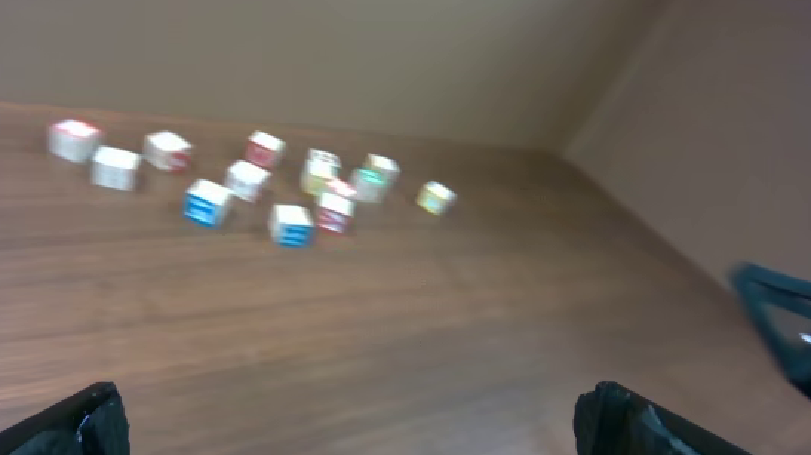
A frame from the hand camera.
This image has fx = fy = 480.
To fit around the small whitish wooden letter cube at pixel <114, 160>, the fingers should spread 1.5 in.
